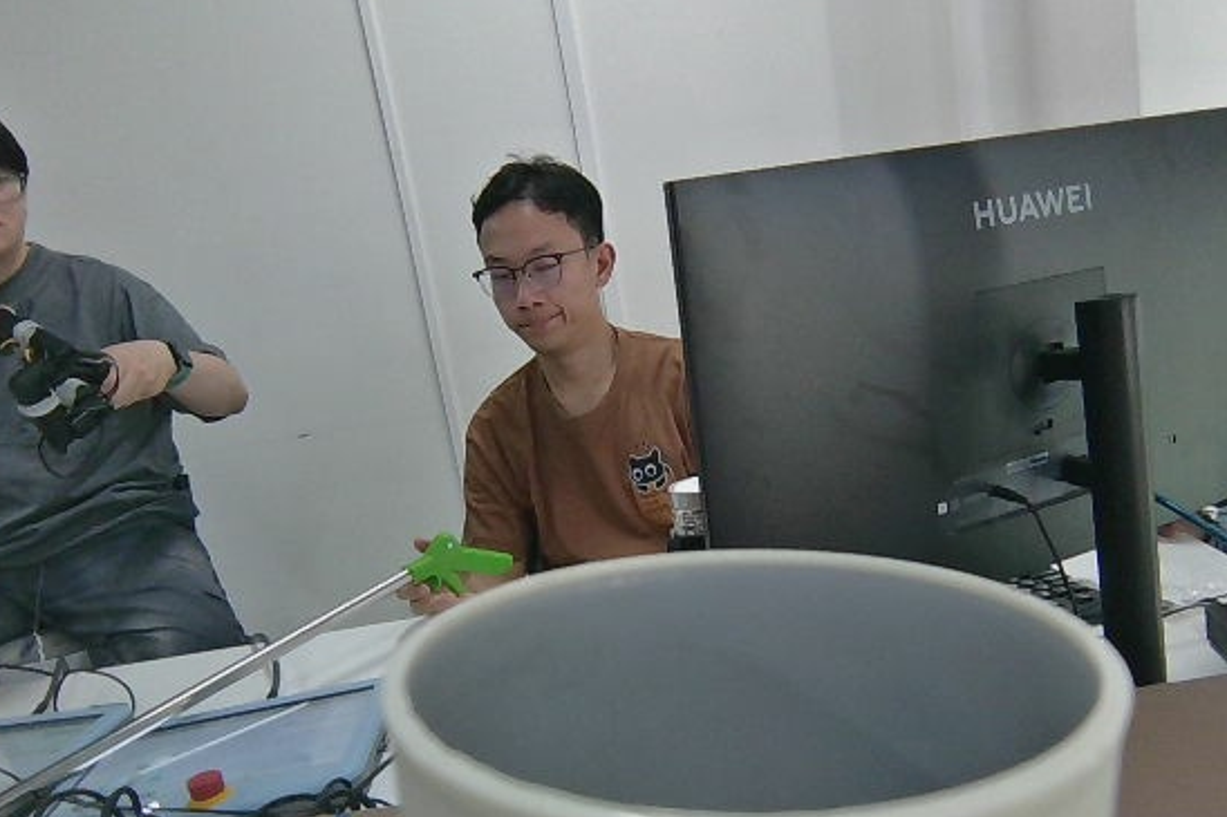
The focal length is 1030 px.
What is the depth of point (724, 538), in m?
0.675
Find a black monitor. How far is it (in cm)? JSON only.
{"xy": [876, 303], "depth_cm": 67.2}
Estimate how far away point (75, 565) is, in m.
1.627
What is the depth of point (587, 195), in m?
1.517
